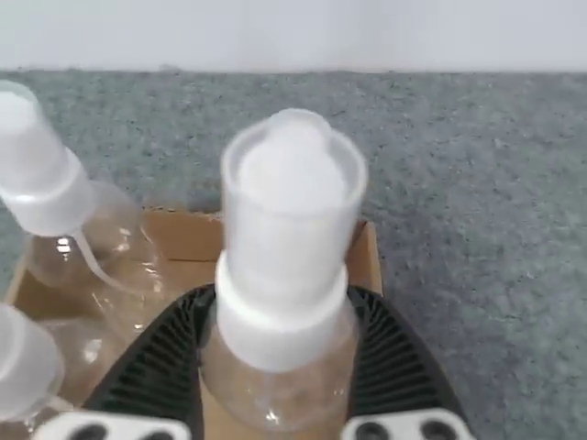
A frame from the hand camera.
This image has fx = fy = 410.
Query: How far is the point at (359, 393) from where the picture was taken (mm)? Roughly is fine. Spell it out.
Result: eighty-nine millimetres
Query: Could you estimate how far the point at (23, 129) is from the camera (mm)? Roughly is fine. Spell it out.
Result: one hundred eleven millimetres
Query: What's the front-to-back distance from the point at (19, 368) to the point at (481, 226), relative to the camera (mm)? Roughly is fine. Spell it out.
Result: one hundred ninety millimetres
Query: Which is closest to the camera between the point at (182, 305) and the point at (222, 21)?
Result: the point at (182, 305)
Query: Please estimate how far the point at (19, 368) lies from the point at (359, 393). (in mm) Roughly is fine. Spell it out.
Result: eighty-two millimetres
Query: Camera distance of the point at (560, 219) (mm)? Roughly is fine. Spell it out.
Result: two hundred ninety-six millimetres
